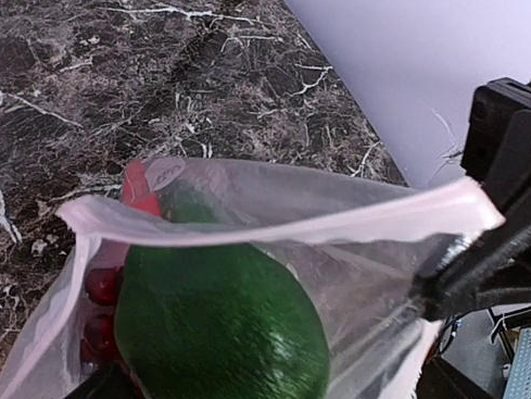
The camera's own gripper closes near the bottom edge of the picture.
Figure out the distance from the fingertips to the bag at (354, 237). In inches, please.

2 in

